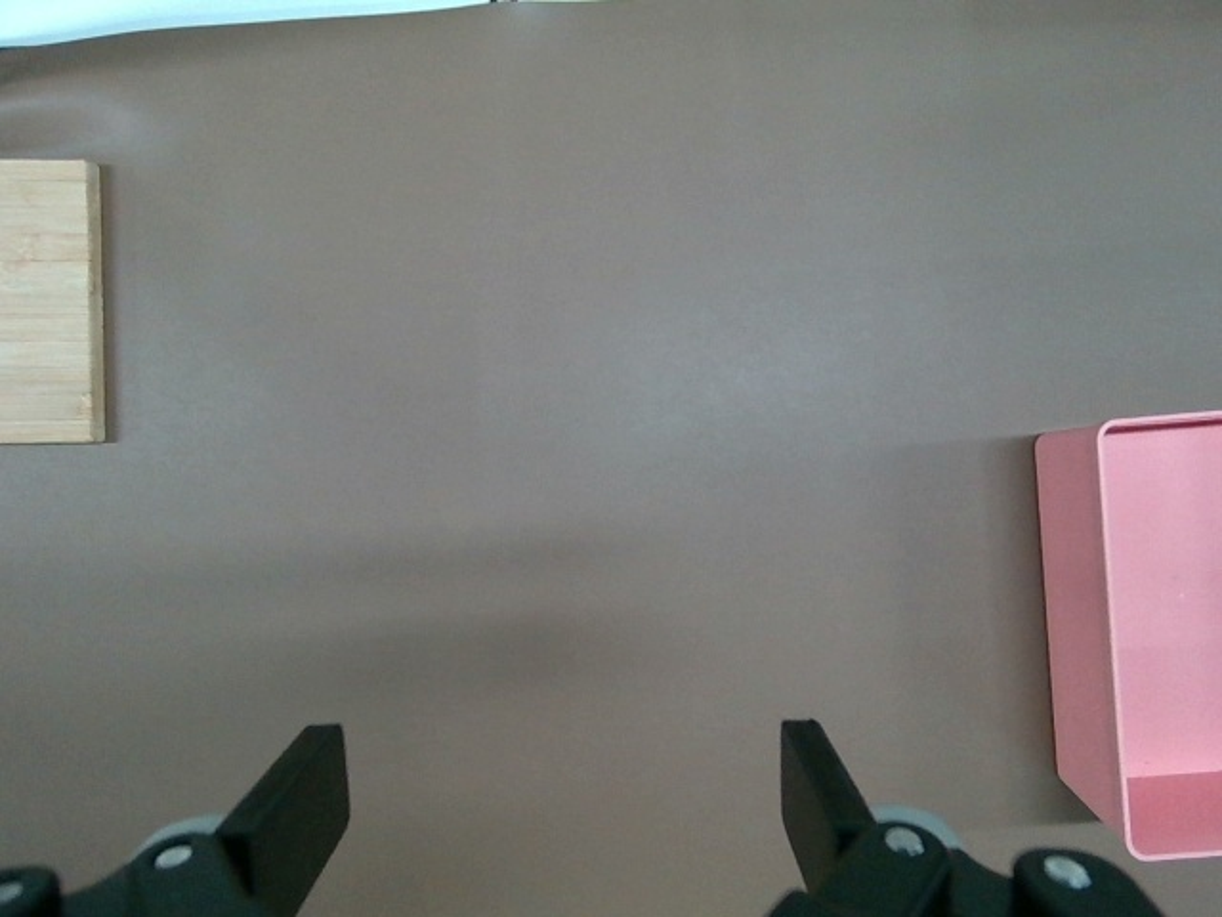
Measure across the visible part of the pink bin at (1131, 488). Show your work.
True span: about 33.1 cm
Edge pixels: (1128, 421), (1128, 845)
Apparent span = 845 - 421 = 424 px
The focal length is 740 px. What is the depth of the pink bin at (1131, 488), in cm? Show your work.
Distance from the camera = focal length * true span / apparent span = 740 * 33.1 / 424 = 57.8 cm
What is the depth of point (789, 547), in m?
0.631
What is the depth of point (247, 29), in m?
0.631
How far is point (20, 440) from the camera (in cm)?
62.6
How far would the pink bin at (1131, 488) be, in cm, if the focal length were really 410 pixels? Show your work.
Distance from the camera = focal length * true span / apparent span = 410 * 33.1 / 424 = 32.0 cm
